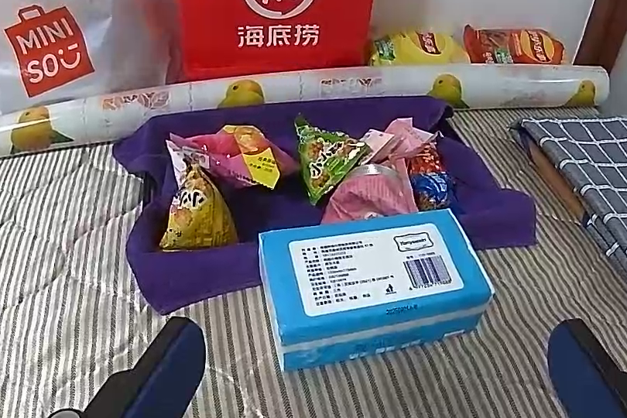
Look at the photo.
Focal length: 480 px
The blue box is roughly 3.9 inches across.
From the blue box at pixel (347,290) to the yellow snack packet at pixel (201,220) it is 5.0 inches.
